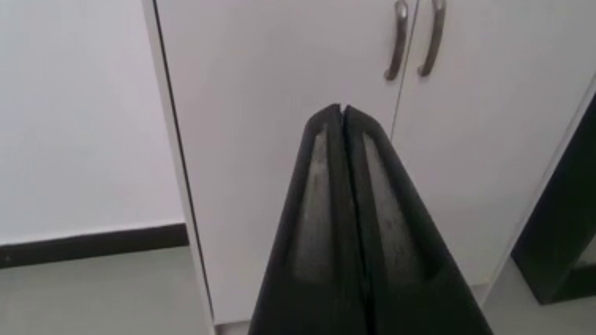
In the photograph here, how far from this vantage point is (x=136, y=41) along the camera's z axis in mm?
812

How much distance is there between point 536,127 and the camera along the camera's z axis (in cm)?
69.2

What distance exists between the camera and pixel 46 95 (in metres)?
0.860

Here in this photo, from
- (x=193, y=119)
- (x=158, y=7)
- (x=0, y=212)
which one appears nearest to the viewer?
(x=158, y=7)

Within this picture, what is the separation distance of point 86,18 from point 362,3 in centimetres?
47.5

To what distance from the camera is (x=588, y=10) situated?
0.565m

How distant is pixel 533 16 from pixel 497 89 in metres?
0.099

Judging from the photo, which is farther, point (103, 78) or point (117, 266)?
point (117, 266)

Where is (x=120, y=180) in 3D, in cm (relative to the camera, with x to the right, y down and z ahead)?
(-35.0, 2.5, 103.3)

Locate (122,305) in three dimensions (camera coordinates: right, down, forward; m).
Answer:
(-0.367, 0.287, 1.100)

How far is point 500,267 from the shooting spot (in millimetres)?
952

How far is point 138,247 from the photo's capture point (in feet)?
3.833

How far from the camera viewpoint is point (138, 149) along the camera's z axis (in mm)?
981

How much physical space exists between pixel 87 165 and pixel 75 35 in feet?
0.927

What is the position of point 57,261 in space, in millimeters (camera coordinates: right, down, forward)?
(-527, 205, 1151)

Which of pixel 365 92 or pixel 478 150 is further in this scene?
pixel 478 150

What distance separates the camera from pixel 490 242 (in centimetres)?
88.7

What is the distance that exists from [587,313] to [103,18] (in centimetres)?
114.6

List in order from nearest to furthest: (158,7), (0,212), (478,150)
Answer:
1. (158,7)
2. (478,150)
3. (0,212)

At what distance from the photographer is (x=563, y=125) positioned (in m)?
0.701

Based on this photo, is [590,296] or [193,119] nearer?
[193,119]

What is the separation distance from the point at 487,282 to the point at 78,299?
82.9 centimetres

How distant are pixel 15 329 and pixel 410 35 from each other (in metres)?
0.982
